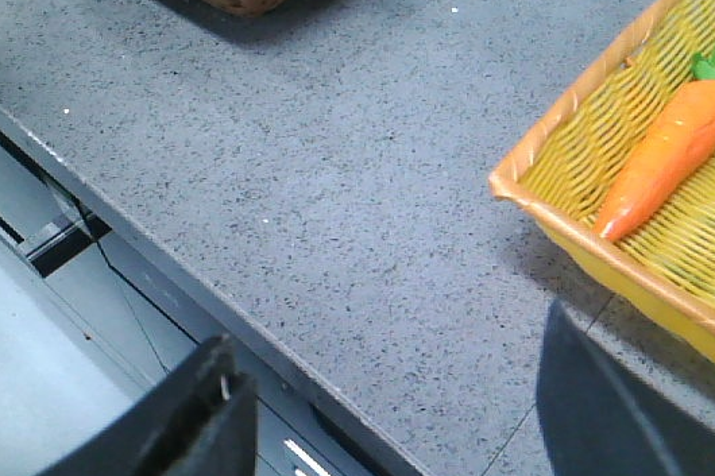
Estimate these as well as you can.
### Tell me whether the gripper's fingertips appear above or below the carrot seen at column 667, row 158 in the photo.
below

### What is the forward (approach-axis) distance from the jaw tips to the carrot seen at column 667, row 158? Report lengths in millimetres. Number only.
260

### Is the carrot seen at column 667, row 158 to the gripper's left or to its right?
right

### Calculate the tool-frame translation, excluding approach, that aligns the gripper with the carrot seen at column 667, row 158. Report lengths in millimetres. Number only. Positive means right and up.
[156, -40]

